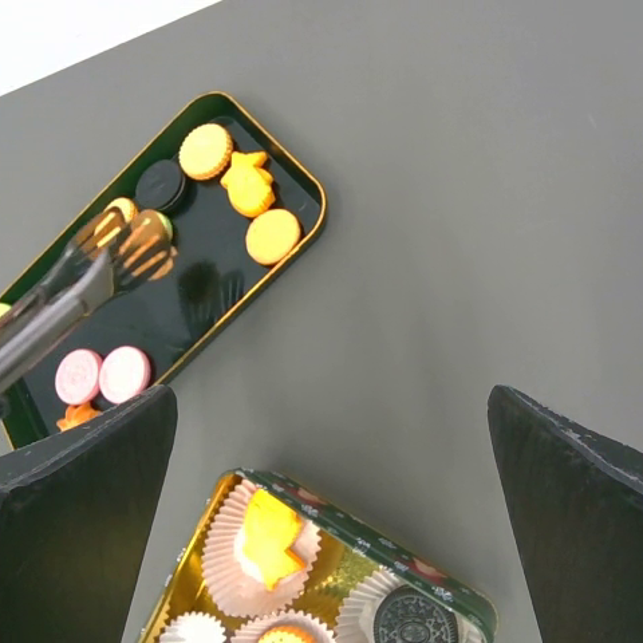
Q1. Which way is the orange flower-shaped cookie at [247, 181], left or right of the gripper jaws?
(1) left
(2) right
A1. 1

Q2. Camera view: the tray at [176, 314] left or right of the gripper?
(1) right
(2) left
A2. 2

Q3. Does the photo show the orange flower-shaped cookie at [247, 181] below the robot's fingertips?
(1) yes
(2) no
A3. 2

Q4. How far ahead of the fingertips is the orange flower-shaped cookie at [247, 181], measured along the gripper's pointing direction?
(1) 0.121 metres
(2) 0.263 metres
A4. 2

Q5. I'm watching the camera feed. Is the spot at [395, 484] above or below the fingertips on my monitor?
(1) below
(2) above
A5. 1

